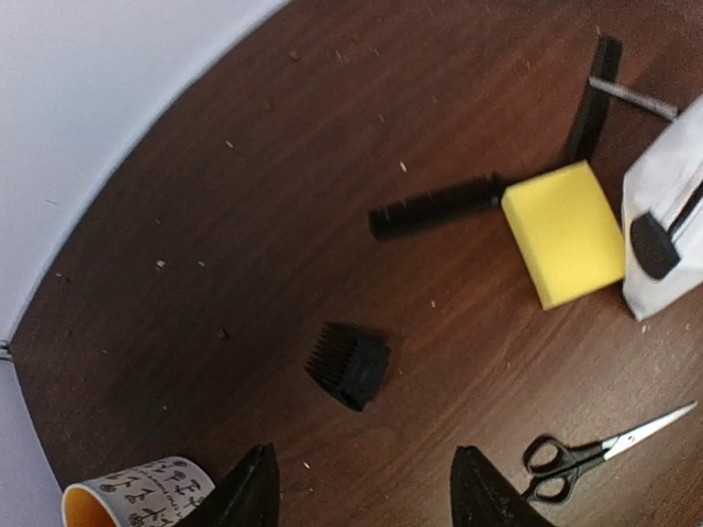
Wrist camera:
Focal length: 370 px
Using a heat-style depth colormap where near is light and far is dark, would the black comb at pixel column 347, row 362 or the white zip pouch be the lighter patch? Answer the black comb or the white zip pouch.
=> the white zip pouch
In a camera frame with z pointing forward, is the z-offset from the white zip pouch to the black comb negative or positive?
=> positive
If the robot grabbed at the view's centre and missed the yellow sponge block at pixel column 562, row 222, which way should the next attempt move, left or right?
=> right
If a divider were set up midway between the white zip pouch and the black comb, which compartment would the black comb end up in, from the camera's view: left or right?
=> left
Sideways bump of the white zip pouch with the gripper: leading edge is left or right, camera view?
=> right
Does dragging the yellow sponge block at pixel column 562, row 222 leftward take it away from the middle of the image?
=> no
